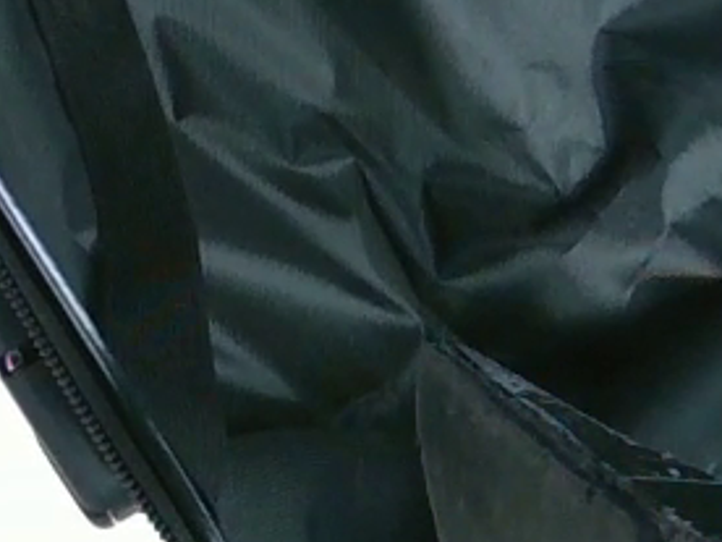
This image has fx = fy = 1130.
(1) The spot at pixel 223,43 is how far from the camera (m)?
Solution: 0.284 m
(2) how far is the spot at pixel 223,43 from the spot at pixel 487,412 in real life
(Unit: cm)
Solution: 17.7 cm
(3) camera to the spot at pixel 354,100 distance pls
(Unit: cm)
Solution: 29.1 cm
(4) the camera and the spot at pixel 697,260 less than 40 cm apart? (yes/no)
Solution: yes
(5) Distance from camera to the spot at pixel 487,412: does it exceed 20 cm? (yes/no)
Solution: no
